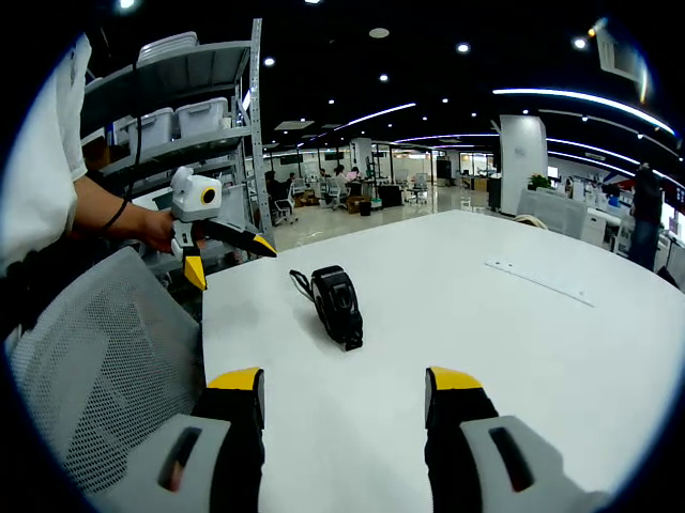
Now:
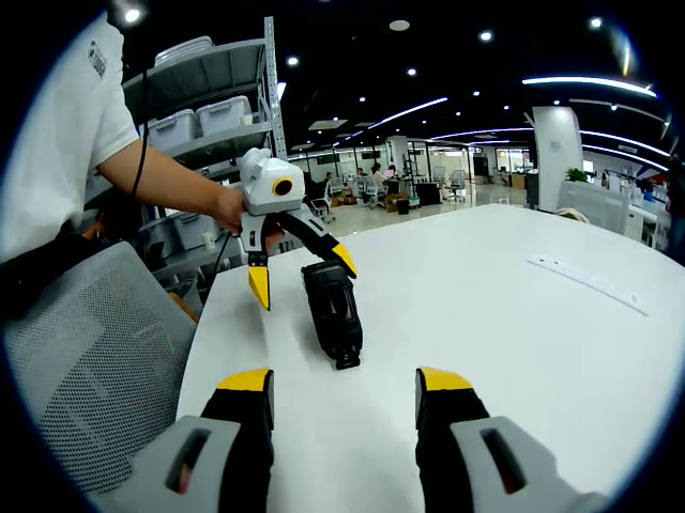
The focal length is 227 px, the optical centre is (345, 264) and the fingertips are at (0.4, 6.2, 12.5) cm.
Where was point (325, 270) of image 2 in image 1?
[333, 274]
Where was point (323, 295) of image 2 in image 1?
[334, 293]
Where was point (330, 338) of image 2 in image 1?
[338, 326]
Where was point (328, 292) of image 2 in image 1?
[338, 291]
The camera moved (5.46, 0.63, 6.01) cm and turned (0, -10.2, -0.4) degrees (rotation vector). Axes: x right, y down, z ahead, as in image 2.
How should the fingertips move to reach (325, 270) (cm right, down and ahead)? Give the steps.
Match in image 1: (333, 274)
Lens distortion: small
With the camera's turn undone = (333, 274) rotated by (0, 10.2, 0.4) degrees = (374, 274)
Parallax in x = 374 − 325 = 49 px
Pixels from centre = 374 − 345 = 29 px
Depth = (focal length × move right − pixels from centre × move ahead) / parallax = (227 × 5.46 − 29 × 6.01) / 49 = (1239.42 − 174.29) / 49 = 1065.13 / 49 = 21.7 cm
Right of the camera = (x − centre x) × depth / focal length = (325 − 345) × 21.7 / 227 = -1.9 cm
Down from the camera = (y − centre y) × depth / focal length = (270 − 264) × 21.7 / 227 = 0.6 cm
From the fingertips = (right, down, depth) − fingertips = (-1.9, 0.6, 21.7) − (0.4, 6.2, 12.5) = (-2.3, -5.6, 9.2) cm
Is that point where the fingertips would close? no
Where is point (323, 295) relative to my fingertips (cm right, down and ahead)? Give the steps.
Match in image 1: (334, 293)
Lens distortion: small
With the camera's turn undone = (334, 293) rotated by (0, 10.2, 0.4) degrees = (374, 293)
Parallax in x = 374 − 323 = 51 px
Pixels from centre = 374 − 345 = 29 px
Depth = (focal length × move right − pixels from centre × move ahead) / parallax = (227 × 5.46 − 29 × 6.01) / 51 = (1239.42 − 174.29) / 51 = 1065.13 / 51 = 20.9 cm
Right of the camera = (x − centre x) × depth / focal length = (323 − 345) × 20.9 / 227 = -2.0 cm
Down from the camera = (y − centre y) × depth / focal length = (295 − 264) × 20.9 / 227 = 2.9 cm
From the fingertips = (right, down, depth) − fingertips = (-2.0, 2.9, 20.9) − (0.4, 6.2, 12.5) = (-2.4, -3.3, 8.4) cm
Is that point where the fingertips would close? no
